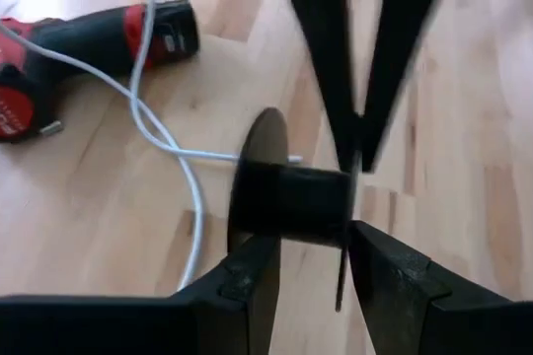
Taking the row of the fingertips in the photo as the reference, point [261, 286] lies below it.
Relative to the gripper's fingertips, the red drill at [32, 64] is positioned 18.5 centimeters to the left, 5.6 centimeters up and 13.9 centimeters forward.
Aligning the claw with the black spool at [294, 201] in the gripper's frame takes 0.6 centimeters to the left and 1.1 centimeters up.
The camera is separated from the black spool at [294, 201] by 10.9 centimeters.
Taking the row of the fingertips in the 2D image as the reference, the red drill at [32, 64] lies above it.
